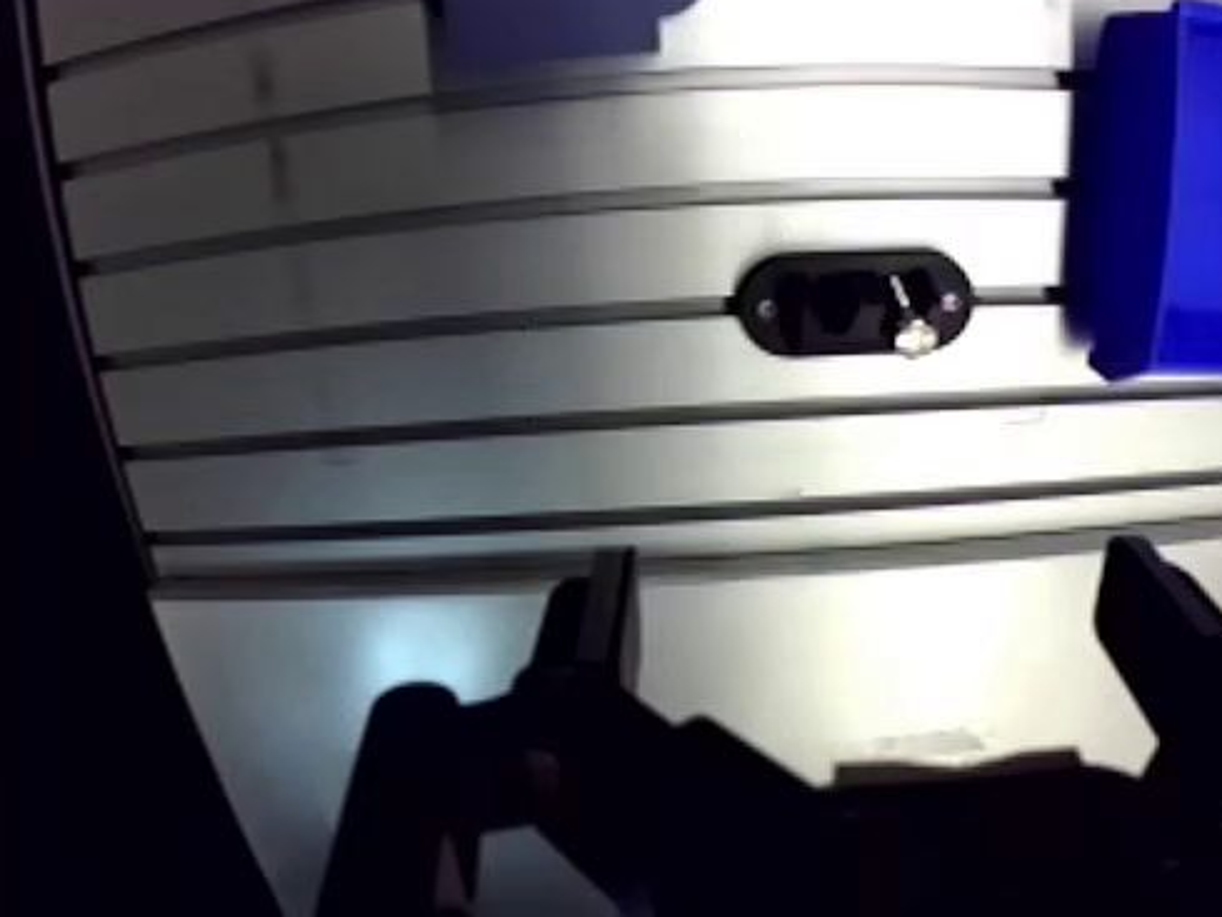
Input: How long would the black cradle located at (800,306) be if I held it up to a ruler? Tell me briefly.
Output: Lengthwise, the black cradle located at (800,306) comes in at around 11.0 cm.
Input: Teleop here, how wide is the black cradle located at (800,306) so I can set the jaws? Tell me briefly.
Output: To fit around the black cradle located at (800,306), the fingers should spread 4.5 cm.
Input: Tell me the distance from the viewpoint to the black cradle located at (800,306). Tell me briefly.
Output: The estimated depth of the black cradle located at (800,306) from the camera is 39.9 cm.
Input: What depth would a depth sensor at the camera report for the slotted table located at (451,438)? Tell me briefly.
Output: Looking through the camera, the slotted table located at (451,438) is about 44.0 cm away.
